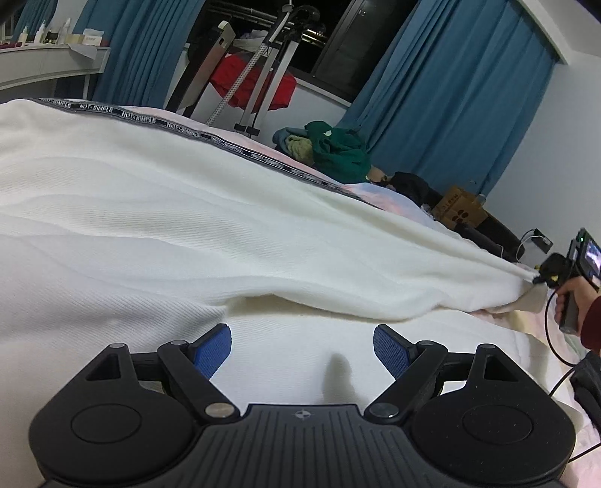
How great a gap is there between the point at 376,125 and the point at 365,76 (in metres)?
0.422

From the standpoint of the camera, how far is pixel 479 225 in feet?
6.229

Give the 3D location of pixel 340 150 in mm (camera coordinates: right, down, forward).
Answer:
(180, -568, 1362)

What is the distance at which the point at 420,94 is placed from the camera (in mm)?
1546

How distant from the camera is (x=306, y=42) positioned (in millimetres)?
1541

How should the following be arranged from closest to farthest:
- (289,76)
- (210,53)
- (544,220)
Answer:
(210,53), (289,76), (544,220)

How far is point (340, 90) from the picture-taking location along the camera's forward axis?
5.426 feet

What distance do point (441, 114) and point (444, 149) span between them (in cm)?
27.5

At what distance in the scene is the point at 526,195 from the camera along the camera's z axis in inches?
66.08

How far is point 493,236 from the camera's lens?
1.782 metres

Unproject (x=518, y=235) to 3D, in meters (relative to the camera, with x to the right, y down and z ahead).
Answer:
(1.636, -0.203, 1.703)

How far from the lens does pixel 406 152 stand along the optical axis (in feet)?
5.962

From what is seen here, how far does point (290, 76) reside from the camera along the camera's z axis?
3.929 ft

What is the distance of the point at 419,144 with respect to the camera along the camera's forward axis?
5.856 feet

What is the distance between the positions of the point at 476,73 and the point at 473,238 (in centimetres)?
131.2

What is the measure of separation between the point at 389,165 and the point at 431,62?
2.748 ft

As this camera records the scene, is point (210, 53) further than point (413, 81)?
No

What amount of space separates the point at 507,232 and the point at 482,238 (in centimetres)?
70.1

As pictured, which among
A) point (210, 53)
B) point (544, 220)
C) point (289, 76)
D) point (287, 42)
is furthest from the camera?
point (544, 220)

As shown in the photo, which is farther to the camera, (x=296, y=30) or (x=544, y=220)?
(x=544, y=220)

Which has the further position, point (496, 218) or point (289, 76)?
point (496, 218)

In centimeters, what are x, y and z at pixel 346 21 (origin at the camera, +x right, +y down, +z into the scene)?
(28.7, -165.6, 140.1)

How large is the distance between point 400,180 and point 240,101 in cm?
99.6
